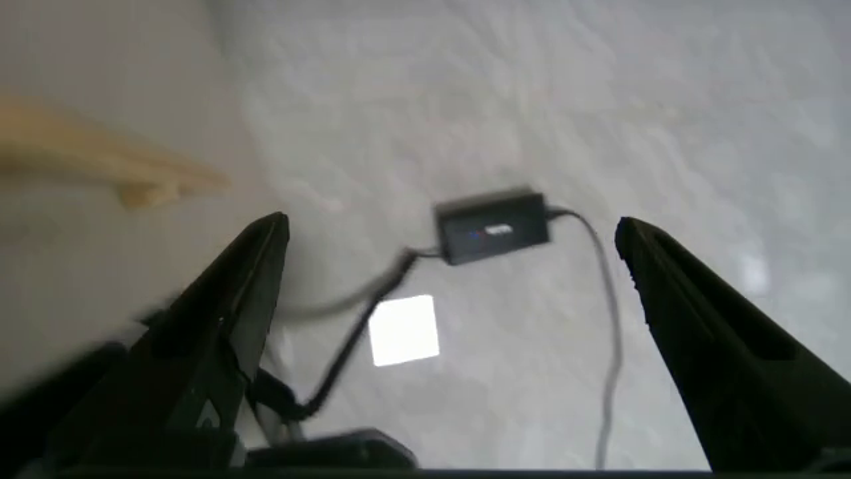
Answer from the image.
1. Can the hand, opened 49 mm, get around the black power adapter @ x=492, y=225? Write 1 for yes and 0 for no.
0
2. length the black power adapter @ x=492, y=225 please
~214 mm
3. Range to the black power adapter @ x=492, y=225?
~811 mm
